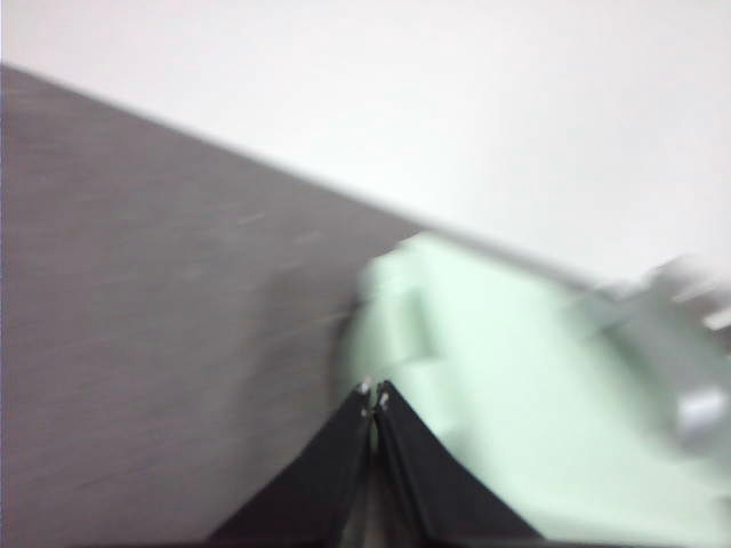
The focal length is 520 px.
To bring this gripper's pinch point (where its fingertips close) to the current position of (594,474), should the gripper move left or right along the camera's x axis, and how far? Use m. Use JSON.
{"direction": "right", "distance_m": 0.100}

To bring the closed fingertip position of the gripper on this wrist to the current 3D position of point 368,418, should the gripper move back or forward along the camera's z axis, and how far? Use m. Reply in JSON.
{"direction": "back", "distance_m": 0.021}

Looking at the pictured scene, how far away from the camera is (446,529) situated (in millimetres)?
68

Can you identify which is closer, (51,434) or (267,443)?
(51,434)

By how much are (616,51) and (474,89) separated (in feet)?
0.63

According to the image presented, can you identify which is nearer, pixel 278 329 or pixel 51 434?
pixel 51 434

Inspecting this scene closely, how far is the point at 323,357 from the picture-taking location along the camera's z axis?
0.37 m

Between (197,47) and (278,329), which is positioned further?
(197,47)

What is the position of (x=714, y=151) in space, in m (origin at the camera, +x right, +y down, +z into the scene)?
(0.505, -0.183, 0.773)

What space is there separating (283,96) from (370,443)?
62.7 centimetres

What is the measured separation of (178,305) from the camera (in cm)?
35.6

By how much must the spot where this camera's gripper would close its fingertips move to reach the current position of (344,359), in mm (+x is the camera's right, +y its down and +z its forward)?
(-23, 33, 260)

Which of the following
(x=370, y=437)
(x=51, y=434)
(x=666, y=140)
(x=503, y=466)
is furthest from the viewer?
(x=666, y=140)

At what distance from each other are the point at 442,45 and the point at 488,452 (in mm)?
570

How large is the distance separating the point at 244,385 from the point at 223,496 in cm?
7.9

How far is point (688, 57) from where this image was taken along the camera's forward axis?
700 mm

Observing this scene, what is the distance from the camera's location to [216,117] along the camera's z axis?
66.7cm

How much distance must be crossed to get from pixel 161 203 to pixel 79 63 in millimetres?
288

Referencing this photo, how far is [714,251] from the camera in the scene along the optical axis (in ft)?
2.83

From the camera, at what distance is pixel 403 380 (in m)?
0.27

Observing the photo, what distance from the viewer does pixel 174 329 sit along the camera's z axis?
33.4cm

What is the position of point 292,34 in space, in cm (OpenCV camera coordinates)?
(-9.8, -29.1, 63.1)

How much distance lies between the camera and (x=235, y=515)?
73 mm

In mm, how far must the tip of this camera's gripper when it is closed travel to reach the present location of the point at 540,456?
142

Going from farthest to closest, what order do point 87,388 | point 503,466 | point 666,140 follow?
point 666,140 > point 87,388 > point 503,466

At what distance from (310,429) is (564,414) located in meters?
0.14

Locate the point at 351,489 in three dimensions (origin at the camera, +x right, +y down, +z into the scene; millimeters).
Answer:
(-4, 35, 85)
